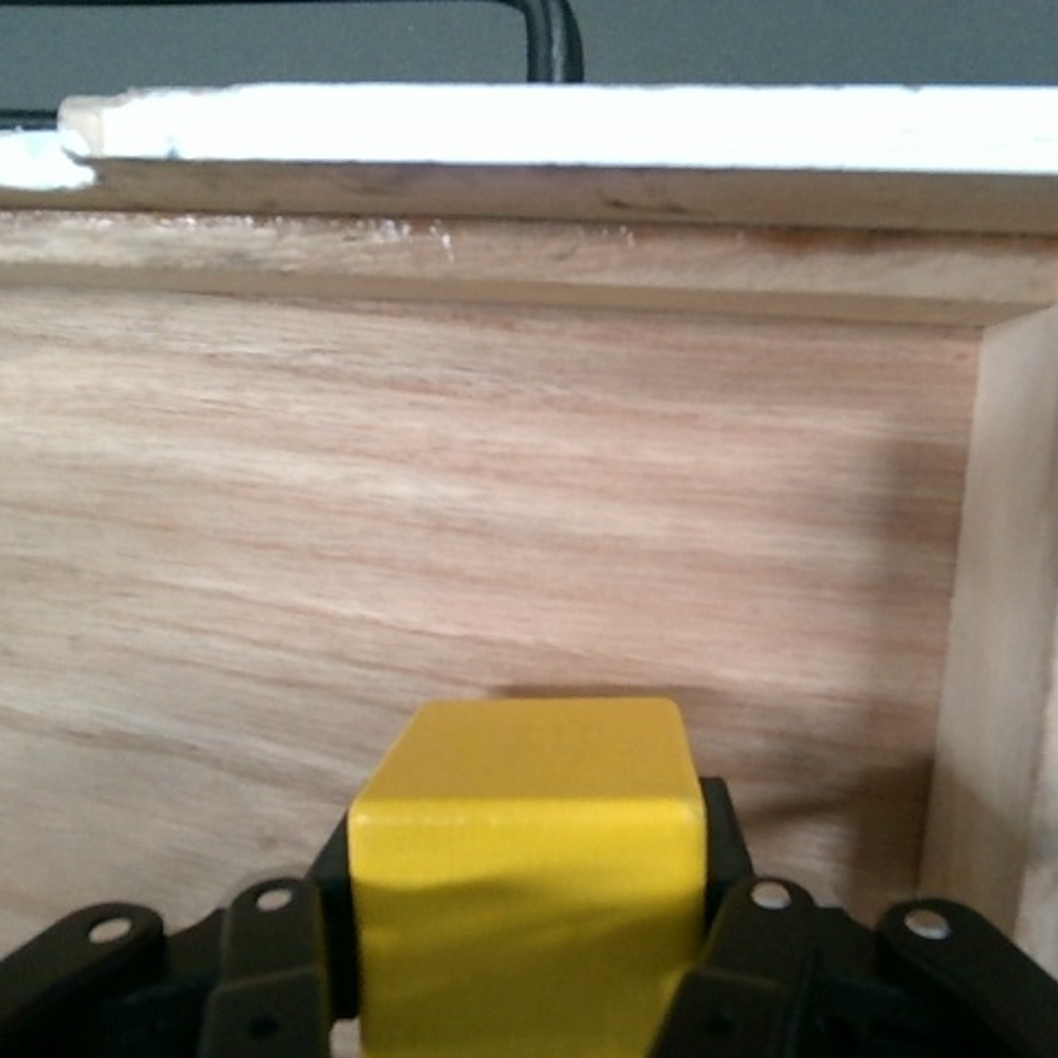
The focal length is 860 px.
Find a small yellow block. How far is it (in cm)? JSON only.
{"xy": [525, 836], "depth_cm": 11.3}
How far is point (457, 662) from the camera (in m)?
0.19
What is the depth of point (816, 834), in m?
0.19
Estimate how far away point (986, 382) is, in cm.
16.4
